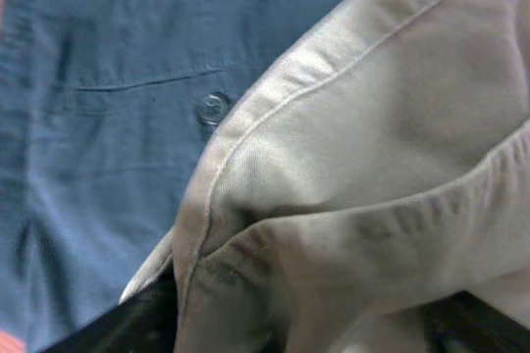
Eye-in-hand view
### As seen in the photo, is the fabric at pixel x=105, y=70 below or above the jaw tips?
above

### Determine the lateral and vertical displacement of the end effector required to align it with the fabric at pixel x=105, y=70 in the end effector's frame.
left: 10.1 cm and up: 5.0 cm

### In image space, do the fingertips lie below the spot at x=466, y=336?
no

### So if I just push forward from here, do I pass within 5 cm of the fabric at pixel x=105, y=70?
no

